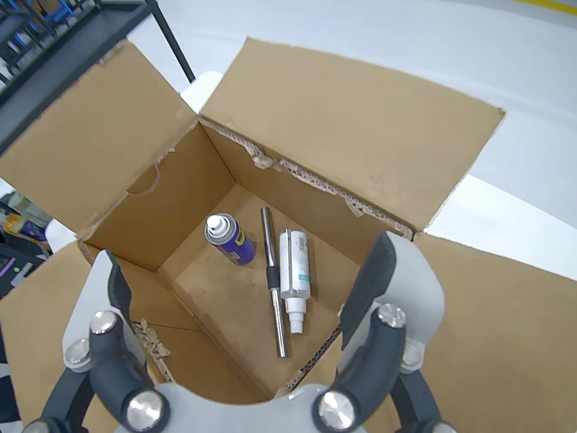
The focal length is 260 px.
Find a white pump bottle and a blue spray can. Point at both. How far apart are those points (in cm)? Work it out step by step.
White pump bottle: at (296, 273), depth ≈ 33.4 cm
Blue spray can: at (231, 239), depth ≈ 32.3 cm
Gap in the image plane ≈ 9.4 cm
Depth gap = 33.4 − 32.3 = 1.1 cm
Distance = √(gap in the image plane² + depth gap²) = √(9.4² + 1.1²) = 9.5 cm
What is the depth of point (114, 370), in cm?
6.6
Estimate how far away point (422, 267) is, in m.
0.08
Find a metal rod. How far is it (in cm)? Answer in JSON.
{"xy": [273, 284], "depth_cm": 35.7}
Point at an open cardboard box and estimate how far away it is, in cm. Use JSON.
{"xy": [346, 119], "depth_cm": 24.9}
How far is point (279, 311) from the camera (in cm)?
34.5
